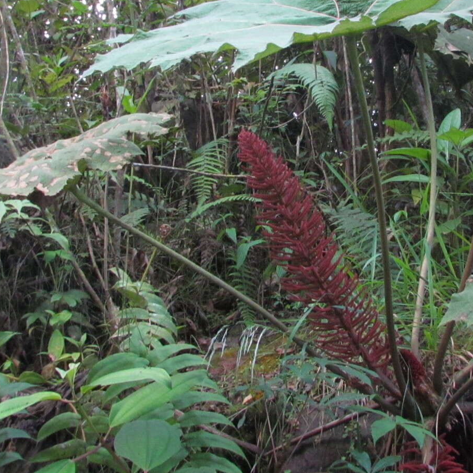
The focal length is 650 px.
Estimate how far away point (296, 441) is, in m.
1.418
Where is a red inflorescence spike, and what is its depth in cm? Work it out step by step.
Position in the image: (313, 260)
Edge pixels: (242, 132), (379, 371)
Size in pixels = √((379 − 242)² + (371 − 132)²) = 275 px
Actual size ≈ 50.2 cm
Depth = focal length × actual size ÷ size in pixels = 650 × 50.2 ÷ 275 = 118.7 cm
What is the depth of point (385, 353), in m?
1.250
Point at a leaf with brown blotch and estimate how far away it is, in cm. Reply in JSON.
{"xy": [9, 183], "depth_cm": 109.8}
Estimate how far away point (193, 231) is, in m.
2.157
